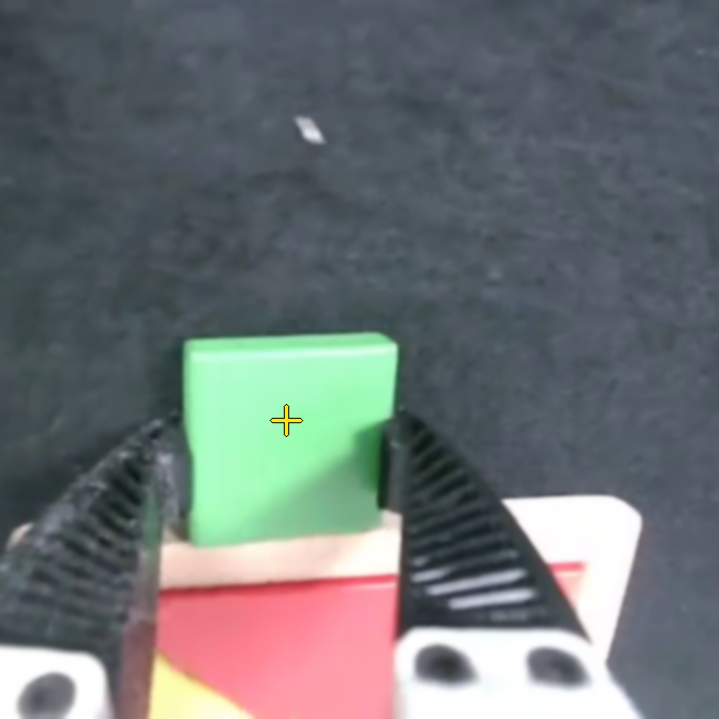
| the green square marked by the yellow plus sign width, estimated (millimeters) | 34 |
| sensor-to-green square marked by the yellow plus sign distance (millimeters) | 117 |
